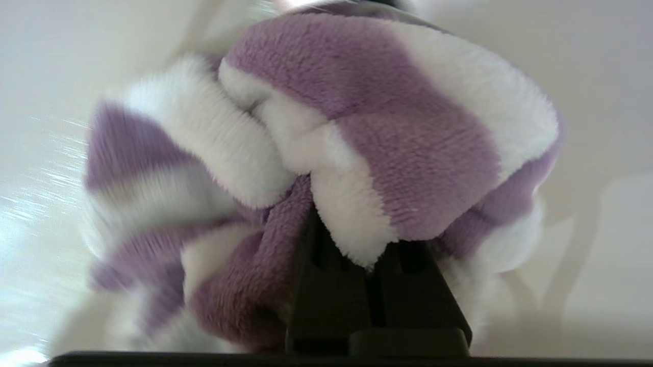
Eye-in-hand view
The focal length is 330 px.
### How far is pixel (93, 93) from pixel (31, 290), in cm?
10.6 cm

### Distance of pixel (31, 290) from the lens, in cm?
16.2 cm

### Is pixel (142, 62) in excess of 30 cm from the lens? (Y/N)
N

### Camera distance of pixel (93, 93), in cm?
13.5 cm

